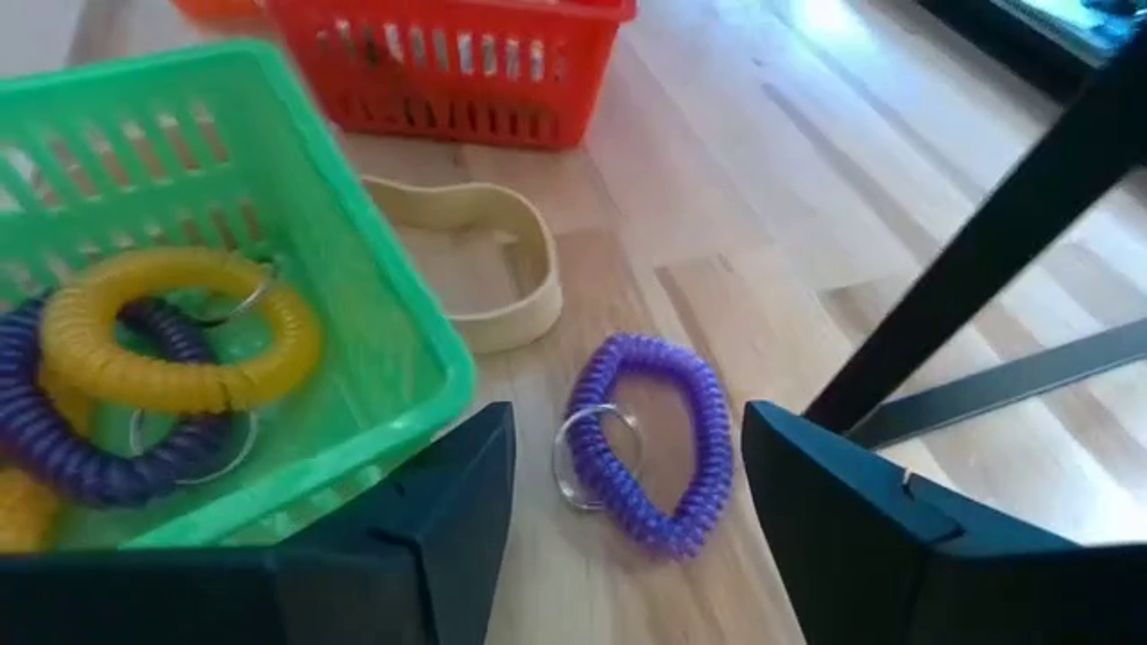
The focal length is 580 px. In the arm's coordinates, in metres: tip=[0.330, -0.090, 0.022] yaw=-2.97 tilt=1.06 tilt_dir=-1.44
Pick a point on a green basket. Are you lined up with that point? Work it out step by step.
Green basket: pixel (169, 149)
Where the gripper would land if lowered straight down: (624, 485)
Gap right in the image ≈ -0.113 m
Gap up in the image ≈ 0.066 m
Image right, in the arm's axes = (cos(yaw), sin(yaw)) = (cos(-2.97), sin(-2.97)) = (-0.985, -0.171)
Image up, in the arm's axes = (-sin(yaw), cos(yaw)) = (0.171, -0.985)
Move = gap right × image right + gap up × image up = -0.113 × (-0.985, -0.171) + 0.066 × (0.171, -0.985) = (0.123, -0.046) m
Target = tip + move = (0.330, -0.090) + (0.123, -0.046) = (0.453, -0.136) m
Length of the move = √(0.123² + (-0.046)²) = 0.131 m
Lined up (within 0.02 m)? 0.131 ≥ 0.02, so no
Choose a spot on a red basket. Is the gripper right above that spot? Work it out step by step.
Red basket: pixel (459, 70)
Where the gripper would land if lowered straight down: (624, 485)
Gap right in the image ≈ -0.050 m
Gap up in the image ≈ 0.120 m
Image right, in the arm's axes = (cos(yaw), sin(yaw)) = (cos(-2.97), sin(-2.97)) = (-0.985, -0.171)
Image up, in the arm's axes = (-sin(yaw), cos(yaw)) = (0.171, -0.985)
Move = gap right × image right + gap up × image up = -0.050 × (-0.985, -0.171) + 0.120 × (0.171, -0.985) = (0.070, -0.110) m
Target = tip + move = (0.330, -0.090) + (0.070, -0.110) = (0.400, -0.200) m
Length of the move = √(0.070² + (-0.110)²) = 0.130 m
Lined up (within 0.02 m)? 0.130 ≥ 0.02, so no
